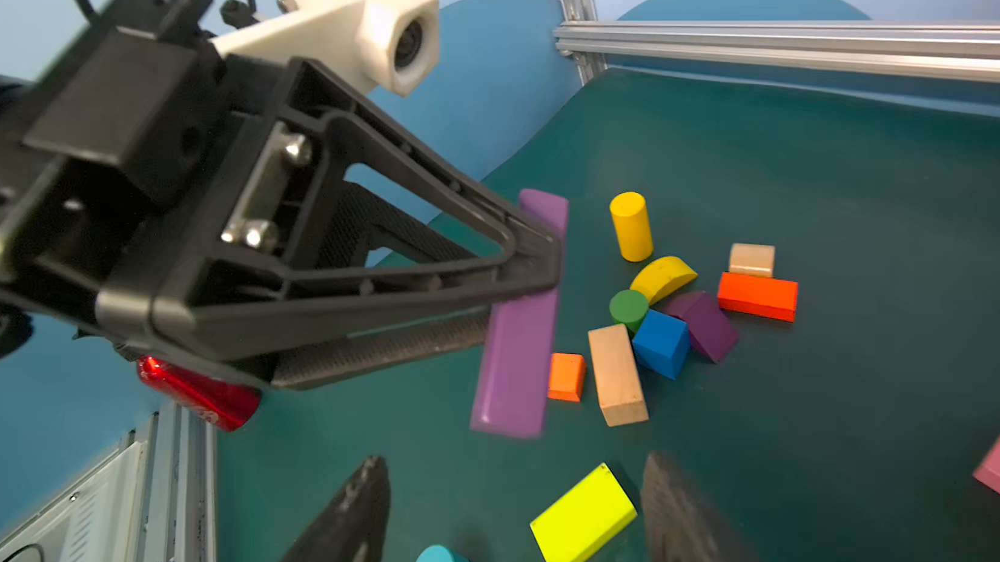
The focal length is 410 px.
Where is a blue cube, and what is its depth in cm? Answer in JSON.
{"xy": [662, 337], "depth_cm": 29.8}
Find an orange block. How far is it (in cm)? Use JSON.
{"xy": [763, 297], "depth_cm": 30.9}
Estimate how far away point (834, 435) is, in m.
0.25
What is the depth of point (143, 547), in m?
0.38
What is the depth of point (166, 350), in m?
0.09
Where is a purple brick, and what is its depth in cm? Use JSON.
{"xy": [695, 307], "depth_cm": 30.5}
